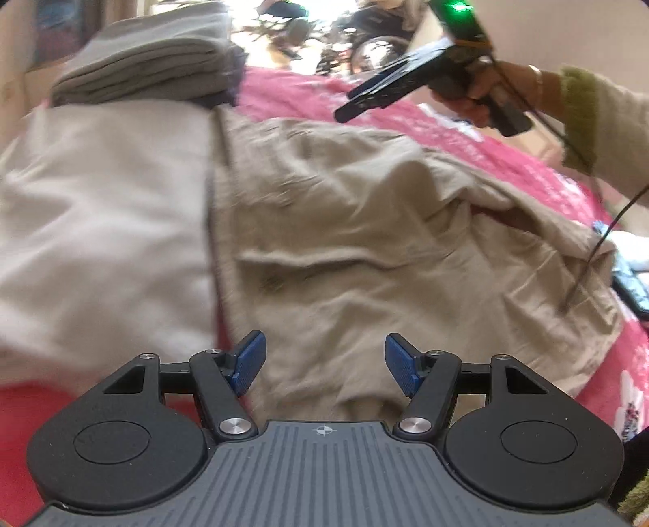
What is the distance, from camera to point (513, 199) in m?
0.347

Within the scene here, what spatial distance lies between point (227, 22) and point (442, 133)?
0.443m

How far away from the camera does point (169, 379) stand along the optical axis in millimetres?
84

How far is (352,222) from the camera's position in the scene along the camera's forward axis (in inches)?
10.99

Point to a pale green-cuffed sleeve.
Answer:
(600, 122)

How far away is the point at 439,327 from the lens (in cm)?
25.5

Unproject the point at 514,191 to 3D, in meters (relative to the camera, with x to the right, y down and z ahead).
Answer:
(0.266, -0.105, 0.359)

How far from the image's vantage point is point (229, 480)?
4.5 centimetres

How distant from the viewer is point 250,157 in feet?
0.940

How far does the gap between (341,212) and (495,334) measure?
0.651 feet

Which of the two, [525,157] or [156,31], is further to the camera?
[525,157]

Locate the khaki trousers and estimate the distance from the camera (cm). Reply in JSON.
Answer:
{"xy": [365, 243], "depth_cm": 27.7}

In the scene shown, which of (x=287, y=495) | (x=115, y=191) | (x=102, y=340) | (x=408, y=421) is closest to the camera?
(x=287, y=495)

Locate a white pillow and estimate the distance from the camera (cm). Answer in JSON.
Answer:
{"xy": [102, 227], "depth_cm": 16.9}

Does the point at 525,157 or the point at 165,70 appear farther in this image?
the point at 525,157

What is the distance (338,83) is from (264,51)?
201.7 cm

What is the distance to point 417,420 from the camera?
0.063 m

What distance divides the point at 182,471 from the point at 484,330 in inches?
11.54

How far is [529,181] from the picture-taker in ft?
1.996

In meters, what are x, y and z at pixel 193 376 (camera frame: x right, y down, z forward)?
(-0.041, 0.034, 0.083)
